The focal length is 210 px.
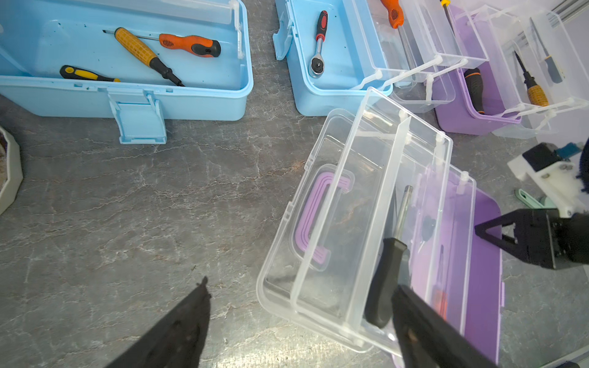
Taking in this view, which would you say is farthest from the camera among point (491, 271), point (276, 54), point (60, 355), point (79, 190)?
point (276, 54)

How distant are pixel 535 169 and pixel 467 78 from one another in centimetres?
34.3

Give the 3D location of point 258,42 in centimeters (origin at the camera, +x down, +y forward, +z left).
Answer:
(-23.7, 37.4, 6.7)

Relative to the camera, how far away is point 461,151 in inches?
18.00

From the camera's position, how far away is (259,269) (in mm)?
277

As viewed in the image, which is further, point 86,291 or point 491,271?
point 491,271

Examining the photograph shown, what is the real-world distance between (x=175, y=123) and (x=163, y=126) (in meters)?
0.038

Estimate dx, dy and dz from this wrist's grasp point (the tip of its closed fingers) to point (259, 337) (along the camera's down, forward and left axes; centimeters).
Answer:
(13.3, 16.3, 4.5)

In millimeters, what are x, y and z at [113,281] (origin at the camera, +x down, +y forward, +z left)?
(106, 232, 205)

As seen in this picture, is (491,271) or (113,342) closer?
(113,342)

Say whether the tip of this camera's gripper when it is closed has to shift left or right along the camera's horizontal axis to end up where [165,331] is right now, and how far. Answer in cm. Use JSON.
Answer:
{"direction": "left", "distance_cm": 4.2}

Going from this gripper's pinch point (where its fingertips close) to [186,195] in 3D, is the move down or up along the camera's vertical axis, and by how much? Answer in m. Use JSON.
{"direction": "up", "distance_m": 0.033}

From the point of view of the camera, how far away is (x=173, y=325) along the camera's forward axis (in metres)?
0.070

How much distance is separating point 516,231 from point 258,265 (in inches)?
13.05

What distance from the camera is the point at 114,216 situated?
0.812ft

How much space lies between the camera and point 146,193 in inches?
10.36

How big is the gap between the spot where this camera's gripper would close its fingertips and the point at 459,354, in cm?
5.9

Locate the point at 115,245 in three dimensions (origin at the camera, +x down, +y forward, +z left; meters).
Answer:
(0.071, 0.241, 0.210)

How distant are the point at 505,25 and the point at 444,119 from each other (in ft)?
0.971

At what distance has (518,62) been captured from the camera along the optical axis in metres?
0.491

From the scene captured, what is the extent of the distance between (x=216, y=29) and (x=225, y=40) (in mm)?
20

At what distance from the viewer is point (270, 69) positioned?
0.367 m

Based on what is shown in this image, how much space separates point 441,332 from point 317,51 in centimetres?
42.9

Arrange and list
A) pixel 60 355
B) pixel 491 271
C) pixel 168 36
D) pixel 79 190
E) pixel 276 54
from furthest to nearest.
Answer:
1. pixel 276 54
2. pixel 168 36
3. pixel 491 271
4. pixel 79 190
5. pixel 60 355

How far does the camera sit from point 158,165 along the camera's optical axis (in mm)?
276

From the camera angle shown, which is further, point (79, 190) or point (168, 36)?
point (168, 36)

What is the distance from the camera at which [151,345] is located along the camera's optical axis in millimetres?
62
